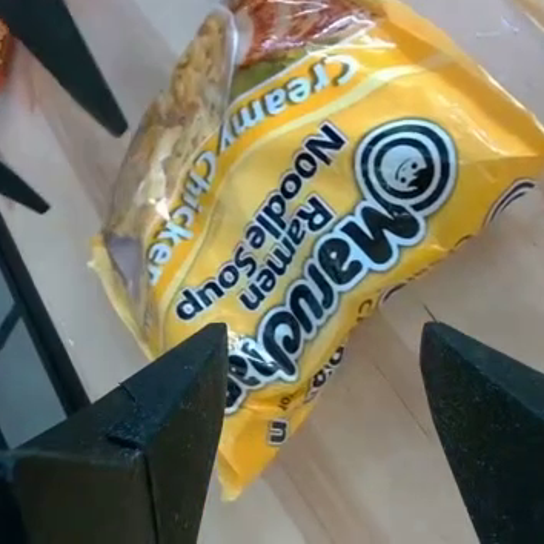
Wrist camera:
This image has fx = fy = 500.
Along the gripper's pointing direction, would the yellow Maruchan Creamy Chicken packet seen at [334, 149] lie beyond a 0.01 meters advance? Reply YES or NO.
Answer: YES
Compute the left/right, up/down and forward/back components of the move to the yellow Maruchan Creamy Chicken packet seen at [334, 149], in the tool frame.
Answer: right: 0.001 meters, up: 0.039 meters, forward: 0.026 meters
